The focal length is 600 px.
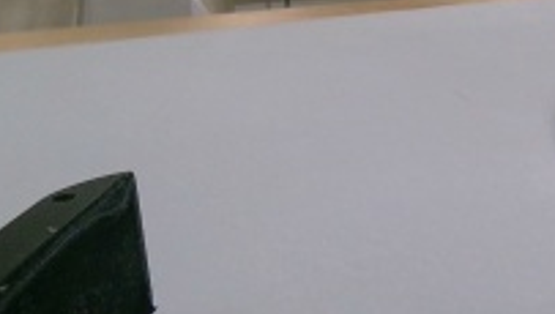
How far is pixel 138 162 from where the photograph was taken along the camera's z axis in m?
0.266

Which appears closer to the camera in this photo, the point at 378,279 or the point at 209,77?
the point at 378,279

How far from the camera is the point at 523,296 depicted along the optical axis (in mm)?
180

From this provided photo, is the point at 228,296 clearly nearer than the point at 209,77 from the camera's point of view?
Yes

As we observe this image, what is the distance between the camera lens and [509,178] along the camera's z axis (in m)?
0.235

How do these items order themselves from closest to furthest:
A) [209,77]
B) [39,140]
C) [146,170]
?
[146,170] < [39,140] < [209,77]

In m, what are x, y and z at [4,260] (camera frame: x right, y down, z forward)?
(-0.030, 0.012, 0.072)

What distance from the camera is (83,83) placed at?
338mm

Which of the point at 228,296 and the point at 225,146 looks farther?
the point at 225,146

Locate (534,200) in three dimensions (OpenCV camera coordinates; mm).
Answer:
(102, 17, 222)

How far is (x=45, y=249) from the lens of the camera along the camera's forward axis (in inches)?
2.94

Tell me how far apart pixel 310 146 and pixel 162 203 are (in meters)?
0.070

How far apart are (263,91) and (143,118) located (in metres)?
0.062

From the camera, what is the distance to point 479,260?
7.69 inches

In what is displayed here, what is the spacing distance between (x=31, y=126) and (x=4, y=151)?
0.073ft

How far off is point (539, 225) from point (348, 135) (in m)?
0.099

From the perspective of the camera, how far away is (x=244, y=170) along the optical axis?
10.02 inches

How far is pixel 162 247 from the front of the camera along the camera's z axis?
0.216 metres

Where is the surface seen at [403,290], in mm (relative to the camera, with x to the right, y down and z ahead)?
(41, 43, 186)

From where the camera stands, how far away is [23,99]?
1.070 ft

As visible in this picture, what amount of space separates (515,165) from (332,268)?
0.102 m

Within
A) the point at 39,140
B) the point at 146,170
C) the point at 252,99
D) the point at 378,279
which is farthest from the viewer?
the point at 252,99

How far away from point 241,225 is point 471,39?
22.7cm
